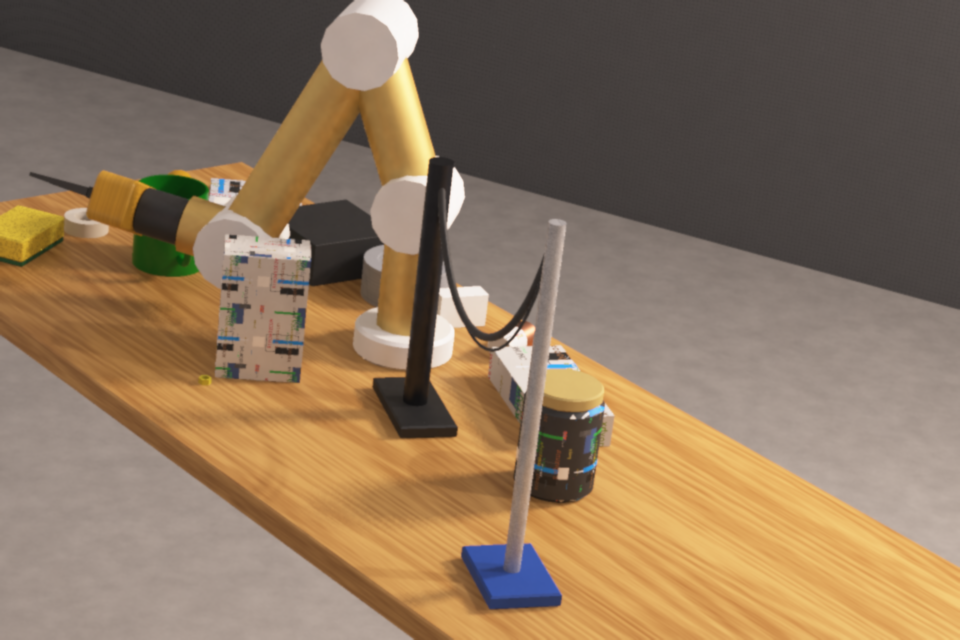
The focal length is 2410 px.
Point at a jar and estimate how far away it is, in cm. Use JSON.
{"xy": [567, 436], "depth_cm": 250.7}
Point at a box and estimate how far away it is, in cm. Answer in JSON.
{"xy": [471, 304], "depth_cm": 293.2}
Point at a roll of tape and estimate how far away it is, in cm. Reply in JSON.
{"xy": [83, 225], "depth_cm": 306.3}
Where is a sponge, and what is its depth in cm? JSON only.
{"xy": [28, 234], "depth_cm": 297.2}
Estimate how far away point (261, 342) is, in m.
2.720
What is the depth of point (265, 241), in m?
2.722
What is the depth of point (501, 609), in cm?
232.6
